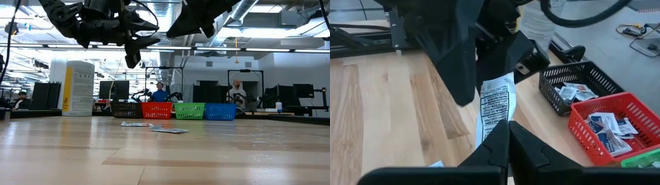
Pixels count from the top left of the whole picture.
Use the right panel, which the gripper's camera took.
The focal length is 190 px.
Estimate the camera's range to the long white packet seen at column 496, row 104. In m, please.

About 0.124 metres from the camera.

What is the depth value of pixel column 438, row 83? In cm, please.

I'd estimate 42.0 centimetres.

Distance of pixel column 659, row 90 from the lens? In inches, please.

Roughly 78.4 inches from the viewpoint.

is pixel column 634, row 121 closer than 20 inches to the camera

Yes

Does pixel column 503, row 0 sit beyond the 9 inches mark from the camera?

No

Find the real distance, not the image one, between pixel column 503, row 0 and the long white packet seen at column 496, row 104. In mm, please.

They're about 96 millimetres apart.

